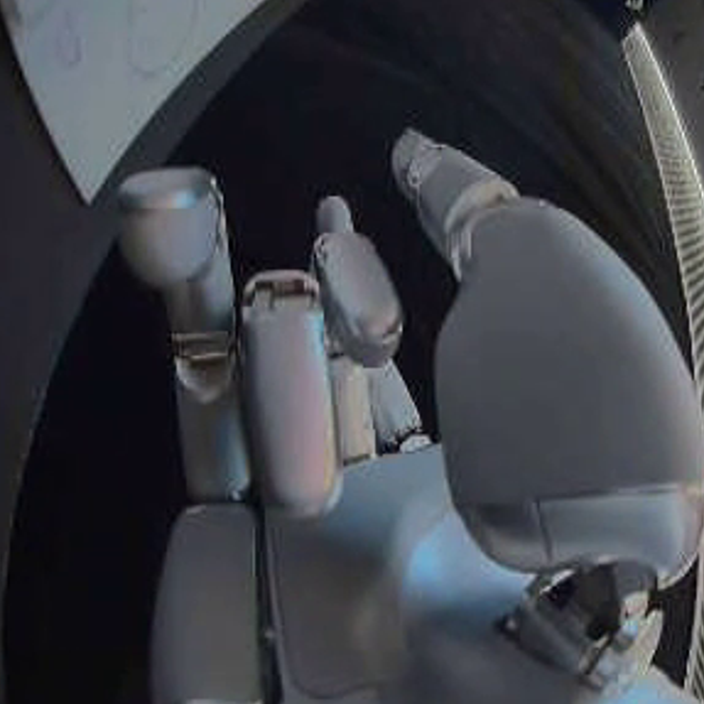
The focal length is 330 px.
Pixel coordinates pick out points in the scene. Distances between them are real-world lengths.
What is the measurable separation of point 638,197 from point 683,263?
362 millimetres

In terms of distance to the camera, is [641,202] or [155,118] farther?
[641,202]

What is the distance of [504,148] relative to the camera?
83.6cm

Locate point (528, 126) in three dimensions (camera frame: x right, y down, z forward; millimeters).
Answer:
(588, -606, 896)

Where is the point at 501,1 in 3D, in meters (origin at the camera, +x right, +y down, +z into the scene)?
(0.635, -1.282, 1.035)

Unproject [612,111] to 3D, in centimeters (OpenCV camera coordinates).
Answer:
(135.5, -98.2, 116.7)

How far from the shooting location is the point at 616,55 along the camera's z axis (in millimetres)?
1464

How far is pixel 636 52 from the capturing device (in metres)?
1.48

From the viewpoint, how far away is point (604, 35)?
4.840 ft

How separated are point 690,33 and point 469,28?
1.96m

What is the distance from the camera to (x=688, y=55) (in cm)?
98.9

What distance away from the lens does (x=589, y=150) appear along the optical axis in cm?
99.8

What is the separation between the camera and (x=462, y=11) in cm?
92.0

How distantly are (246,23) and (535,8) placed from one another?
71.43 inches

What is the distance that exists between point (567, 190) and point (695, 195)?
1.00m

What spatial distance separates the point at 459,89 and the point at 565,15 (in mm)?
1451

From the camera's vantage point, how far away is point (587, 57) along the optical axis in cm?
122.7

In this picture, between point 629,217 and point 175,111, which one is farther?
point 629,217

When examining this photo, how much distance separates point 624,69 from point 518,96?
1710mm

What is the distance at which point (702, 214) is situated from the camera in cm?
92.9
